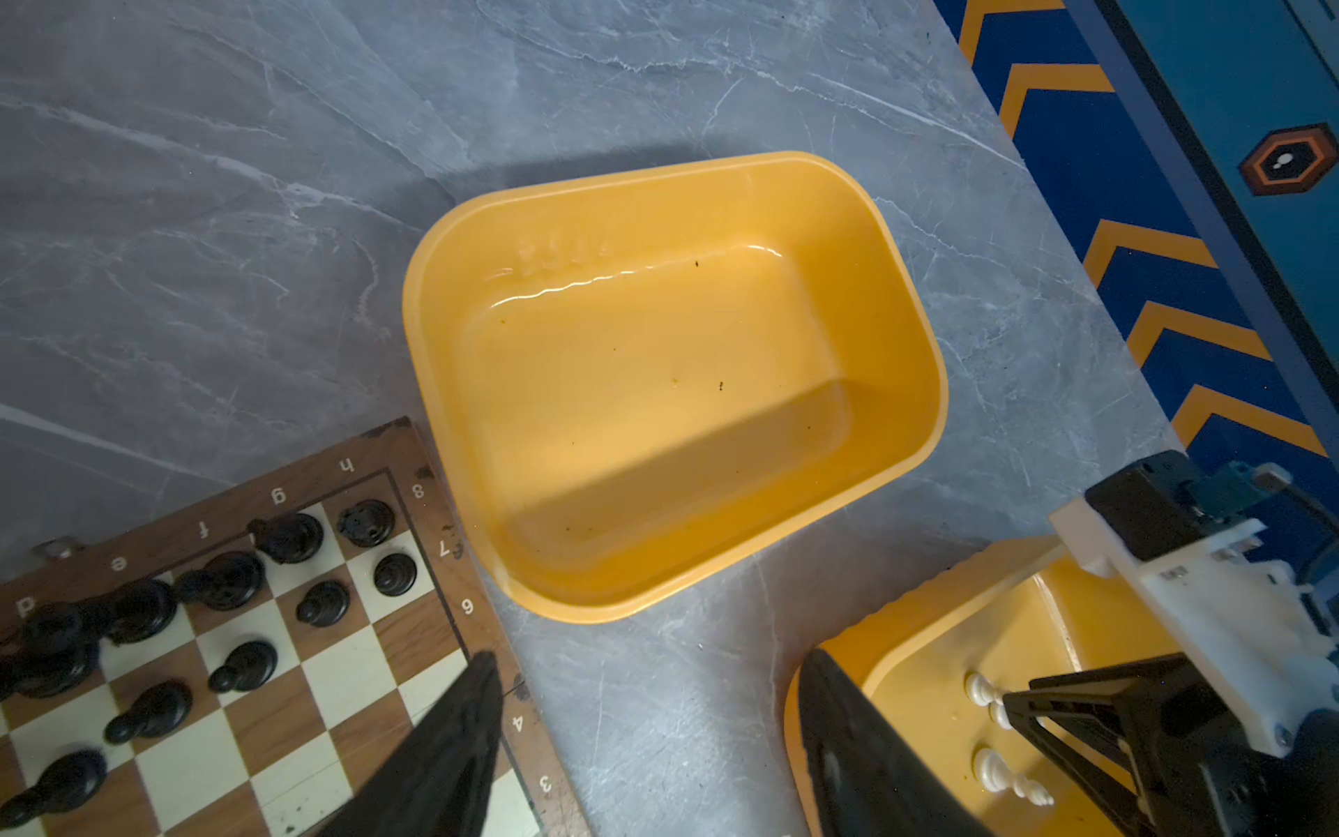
What depth direction, closer to the camera or farther from it, takes the white pawn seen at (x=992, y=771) to the board seen at (x=272, y=754)? closer
Taking the yellow tray seen at (x=676, y=353) as reference, does the board seen at (x=272, y=754) lie to the right or left of it in the picture? left
Is the width of the yellow tray seen at (x=676, y=353) smaller than 0.075 meters? Return a boolean. false
In the camera's frame, what displacement brings the yellow tray seen at (x=676, y=353) to where the white pawn seen at (x=992, y=771) is? Give left/right, up/down and forward/back. right 0.178 meters, down 0.221 meters, back 0.007 meters
On screen, must the yellow tray seen at (x=676, y=353) move down or up to reach the board seen at (x=272, y=754)? down
